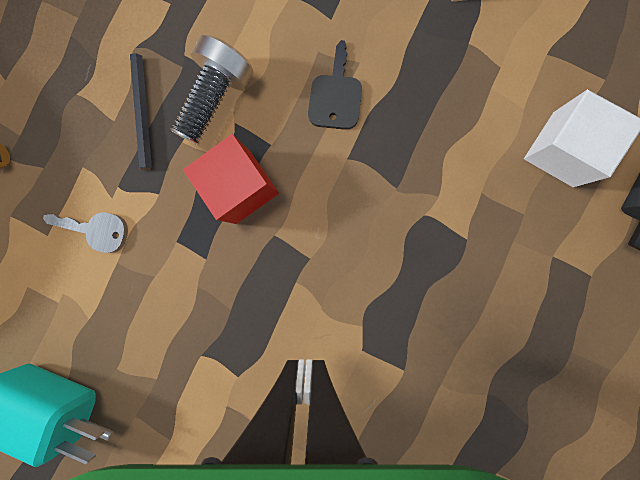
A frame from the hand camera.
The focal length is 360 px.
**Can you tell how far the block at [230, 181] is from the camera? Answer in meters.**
0.167 m.

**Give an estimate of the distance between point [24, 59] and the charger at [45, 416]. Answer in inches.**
7.9 in.

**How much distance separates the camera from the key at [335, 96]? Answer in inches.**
7.5 in.

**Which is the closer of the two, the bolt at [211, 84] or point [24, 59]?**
The bolt at [211, 84].

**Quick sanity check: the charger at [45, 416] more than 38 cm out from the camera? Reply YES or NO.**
NO.

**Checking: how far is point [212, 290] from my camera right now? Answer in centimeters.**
19.7 cm.

